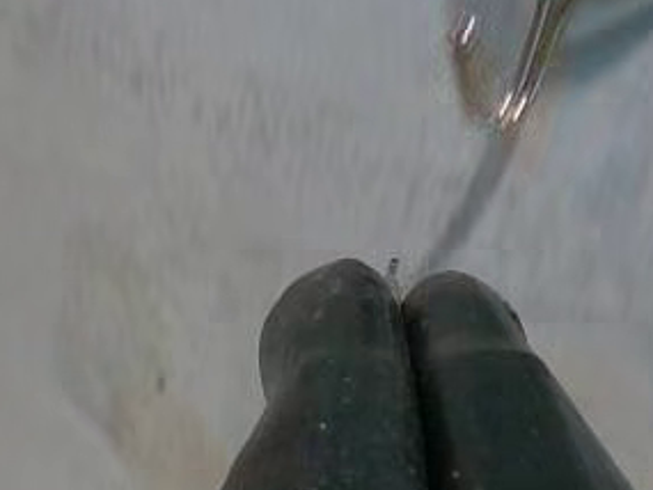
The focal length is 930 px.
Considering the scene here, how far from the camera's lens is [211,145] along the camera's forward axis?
203 mm

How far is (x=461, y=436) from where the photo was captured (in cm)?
6.7

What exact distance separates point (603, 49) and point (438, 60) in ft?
0.101

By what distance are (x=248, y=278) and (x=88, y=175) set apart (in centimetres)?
6.7

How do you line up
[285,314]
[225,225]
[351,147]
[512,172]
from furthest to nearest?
[225,225]
[351,147]
[512,172]
[285,314]

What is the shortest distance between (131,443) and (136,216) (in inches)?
2.39

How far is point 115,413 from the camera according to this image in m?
0.246

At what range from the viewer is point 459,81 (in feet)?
0.494

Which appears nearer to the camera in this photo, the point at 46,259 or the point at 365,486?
the point at 365,486

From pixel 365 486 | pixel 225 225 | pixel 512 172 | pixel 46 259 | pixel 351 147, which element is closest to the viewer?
pixel 365 486

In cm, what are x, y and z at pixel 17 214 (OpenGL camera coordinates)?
(-9.0, 0.9, -27.4)

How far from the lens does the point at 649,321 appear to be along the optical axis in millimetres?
131

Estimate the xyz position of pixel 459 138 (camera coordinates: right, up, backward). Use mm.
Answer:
(22, 18, -153)

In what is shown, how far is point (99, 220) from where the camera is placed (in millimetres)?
241

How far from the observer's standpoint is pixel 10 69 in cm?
26.7

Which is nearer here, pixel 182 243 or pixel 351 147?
pixel 351 147

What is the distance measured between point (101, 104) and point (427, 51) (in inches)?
4.20

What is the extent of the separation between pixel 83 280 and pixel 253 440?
18.9 cm

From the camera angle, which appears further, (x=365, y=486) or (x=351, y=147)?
(x=351, y=147)

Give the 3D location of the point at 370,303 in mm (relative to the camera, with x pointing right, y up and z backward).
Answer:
(4, -6, -90)

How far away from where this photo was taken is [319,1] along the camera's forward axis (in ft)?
0.568

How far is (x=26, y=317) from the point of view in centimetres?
27.7
